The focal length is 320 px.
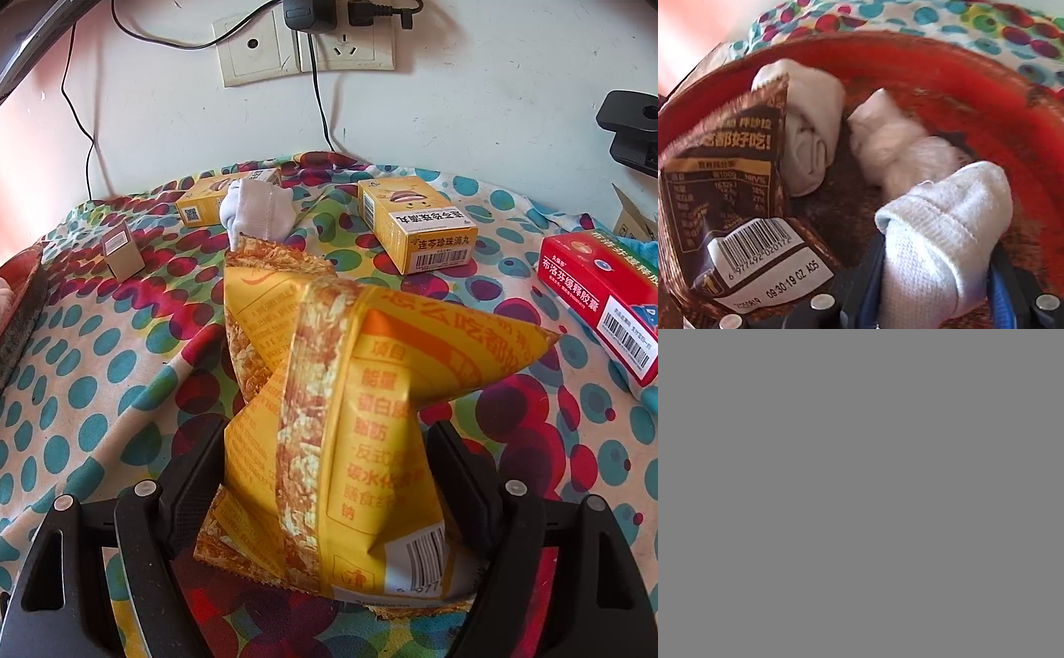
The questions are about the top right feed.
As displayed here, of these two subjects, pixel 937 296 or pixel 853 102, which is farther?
pixel 853 102

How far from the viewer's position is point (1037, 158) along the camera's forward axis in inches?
6.62

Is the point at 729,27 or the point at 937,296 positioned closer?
the point at 937,296

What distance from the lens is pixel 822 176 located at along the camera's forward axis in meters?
0.18

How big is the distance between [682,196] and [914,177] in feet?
0.34

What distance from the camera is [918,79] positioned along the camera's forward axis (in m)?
0.22

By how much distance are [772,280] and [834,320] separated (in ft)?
0.14

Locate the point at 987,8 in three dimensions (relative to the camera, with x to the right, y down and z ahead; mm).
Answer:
(120, -161, 270)

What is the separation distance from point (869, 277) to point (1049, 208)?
0.12m

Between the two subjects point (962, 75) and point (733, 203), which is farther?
point (962, 75)

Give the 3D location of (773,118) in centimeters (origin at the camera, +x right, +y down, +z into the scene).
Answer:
(-4.0, -2.0, 13.9)

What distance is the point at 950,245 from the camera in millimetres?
93

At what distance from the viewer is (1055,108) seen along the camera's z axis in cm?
15.0

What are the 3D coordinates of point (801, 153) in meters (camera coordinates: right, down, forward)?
(-0.031, -0.005, 0.161)

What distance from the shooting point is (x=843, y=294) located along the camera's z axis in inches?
3.23

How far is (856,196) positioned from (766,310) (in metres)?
0.09

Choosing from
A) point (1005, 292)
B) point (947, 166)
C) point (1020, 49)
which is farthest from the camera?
point (1020, 49)

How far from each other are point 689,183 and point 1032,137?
0.600 feet

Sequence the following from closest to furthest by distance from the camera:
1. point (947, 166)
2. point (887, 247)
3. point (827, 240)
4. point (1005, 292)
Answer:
point (1005, 292) → point (887, 247) → point (947, 166) → point (827, 240)

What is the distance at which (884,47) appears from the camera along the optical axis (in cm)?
21.2

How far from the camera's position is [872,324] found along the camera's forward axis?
0.08 meters

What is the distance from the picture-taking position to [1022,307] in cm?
6.6

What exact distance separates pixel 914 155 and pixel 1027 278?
3.30 inches
